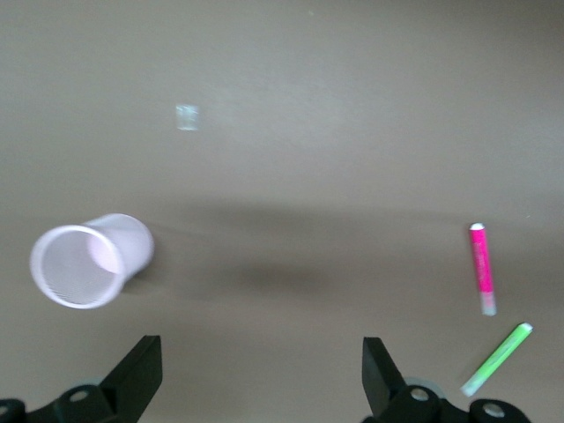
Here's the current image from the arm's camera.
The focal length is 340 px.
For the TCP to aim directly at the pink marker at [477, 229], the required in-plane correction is 26.6 cm right and 1.8 cm up.
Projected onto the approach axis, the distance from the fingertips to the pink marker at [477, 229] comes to 29.1 cm.
